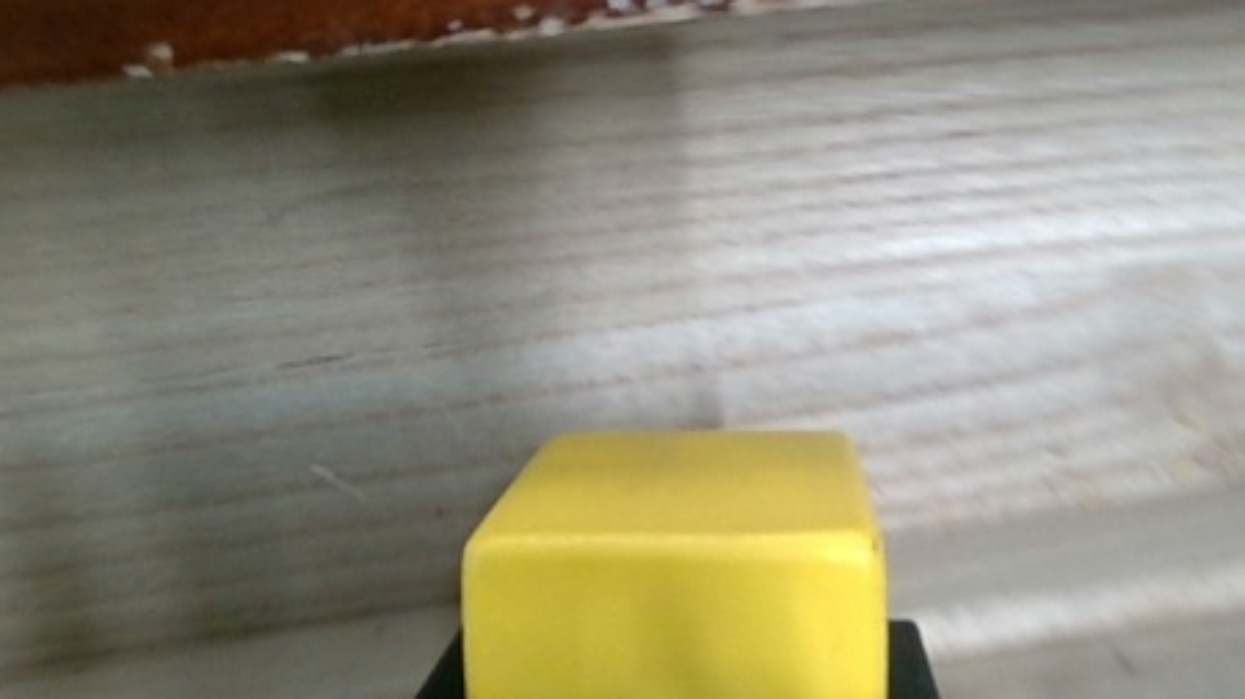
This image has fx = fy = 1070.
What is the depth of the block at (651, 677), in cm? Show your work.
Physical size ≈ 4.9 cm
Endpoints: (465, 679), (887, 675)
Apparent size = √((887 − 465)² + (679 − 675)²) = 422 px
Depth = focal length × physical size ÷ apparent size = 1070 × 4.9 ÷ 422 = 12.4 cm
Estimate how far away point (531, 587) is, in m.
0.12
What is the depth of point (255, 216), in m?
0.21
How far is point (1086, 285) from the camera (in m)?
0.23
